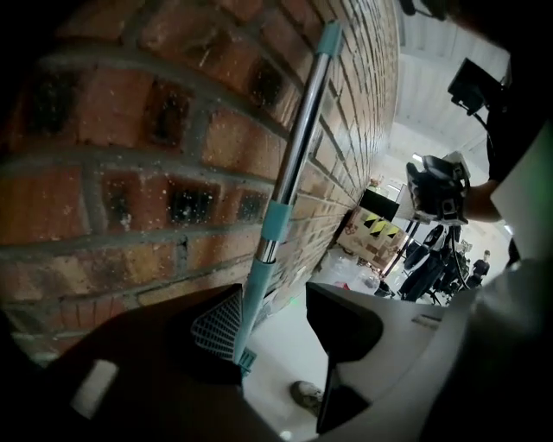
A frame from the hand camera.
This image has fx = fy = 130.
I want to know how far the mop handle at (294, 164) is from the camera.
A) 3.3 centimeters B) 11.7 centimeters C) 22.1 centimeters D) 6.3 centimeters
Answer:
B) 11.7 centimeters
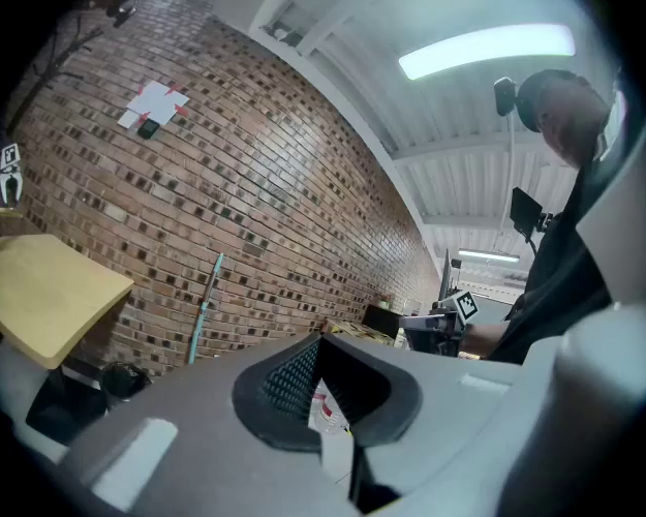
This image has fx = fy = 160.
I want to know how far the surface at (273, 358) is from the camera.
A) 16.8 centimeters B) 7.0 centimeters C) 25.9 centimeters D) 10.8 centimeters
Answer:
B) 7.0 centimeters
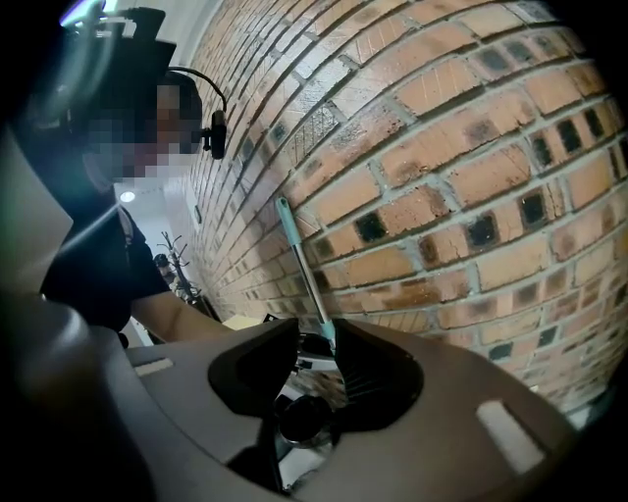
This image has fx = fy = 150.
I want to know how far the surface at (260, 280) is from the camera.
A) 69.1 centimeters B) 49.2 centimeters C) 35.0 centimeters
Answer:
B) 49.2 centimeters
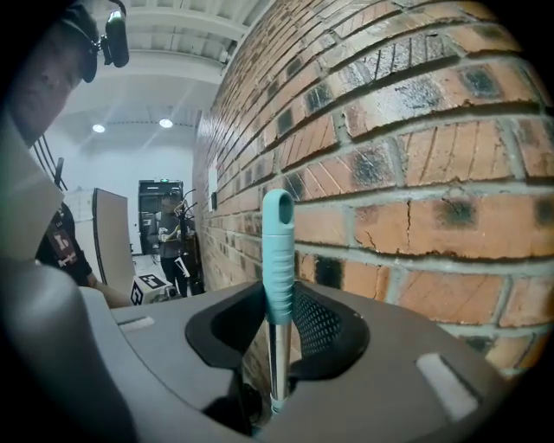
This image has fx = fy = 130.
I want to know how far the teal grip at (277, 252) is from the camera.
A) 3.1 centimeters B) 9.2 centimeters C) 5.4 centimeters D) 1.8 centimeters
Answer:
B) 9.2 centimeters
